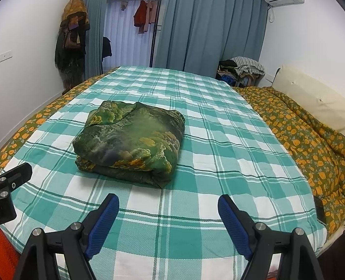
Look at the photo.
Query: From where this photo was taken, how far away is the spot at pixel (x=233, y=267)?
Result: 211 millimetres from the camera.
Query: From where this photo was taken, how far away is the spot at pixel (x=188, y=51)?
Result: 2379 millimetres from the camera.
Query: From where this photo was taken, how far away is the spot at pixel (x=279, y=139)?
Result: 762 millimetres from the camera.
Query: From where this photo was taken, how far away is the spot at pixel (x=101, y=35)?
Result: 2173 millimetres from the camera.
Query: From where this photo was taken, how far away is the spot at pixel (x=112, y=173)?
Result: 352 millimetres from the camera.
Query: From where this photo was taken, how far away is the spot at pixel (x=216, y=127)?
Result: 695 millimetres from the camera.
